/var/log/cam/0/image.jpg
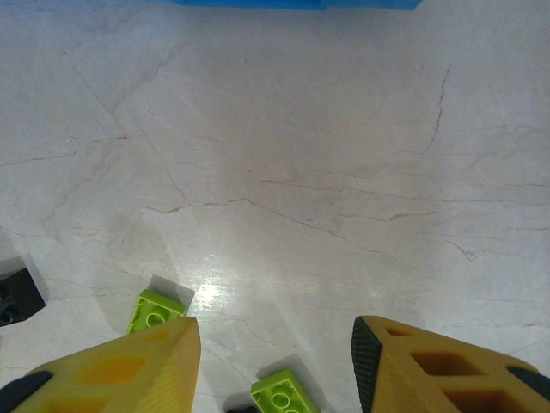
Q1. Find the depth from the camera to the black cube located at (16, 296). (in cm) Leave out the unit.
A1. 22.7

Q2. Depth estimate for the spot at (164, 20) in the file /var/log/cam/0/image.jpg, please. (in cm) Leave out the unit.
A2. 18.9

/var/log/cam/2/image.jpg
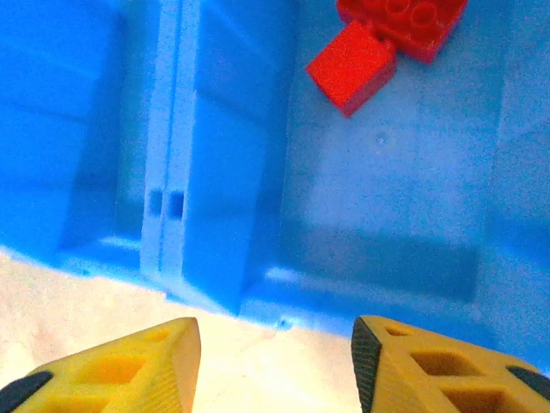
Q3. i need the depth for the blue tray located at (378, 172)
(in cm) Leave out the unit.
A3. 21.5

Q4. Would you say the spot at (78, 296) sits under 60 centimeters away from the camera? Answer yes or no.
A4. Yes.

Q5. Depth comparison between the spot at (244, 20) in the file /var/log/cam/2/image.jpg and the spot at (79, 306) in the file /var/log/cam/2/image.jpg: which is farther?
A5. spot at (79, 306) in the file /var/log/cam/2/image.jpg

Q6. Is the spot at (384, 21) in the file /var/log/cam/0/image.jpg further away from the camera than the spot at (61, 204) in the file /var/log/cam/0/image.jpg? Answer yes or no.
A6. No.

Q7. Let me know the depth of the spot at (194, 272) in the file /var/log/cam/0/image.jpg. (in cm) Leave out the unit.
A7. 22.8

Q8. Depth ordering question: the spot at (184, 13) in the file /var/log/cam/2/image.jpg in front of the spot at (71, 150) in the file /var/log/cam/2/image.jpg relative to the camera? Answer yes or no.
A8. Yes.

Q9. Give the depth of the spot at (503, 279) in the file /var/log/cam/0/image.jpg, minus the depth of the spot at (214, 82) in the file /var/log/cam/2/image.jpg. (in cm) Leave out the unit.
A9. 6.2

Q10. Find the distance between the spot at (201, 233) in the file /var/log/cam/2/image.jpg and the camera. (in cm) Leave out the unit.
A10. 15.1

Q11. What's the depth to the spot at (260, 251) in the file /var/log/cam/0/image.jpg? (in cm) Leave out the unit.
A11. 21.9

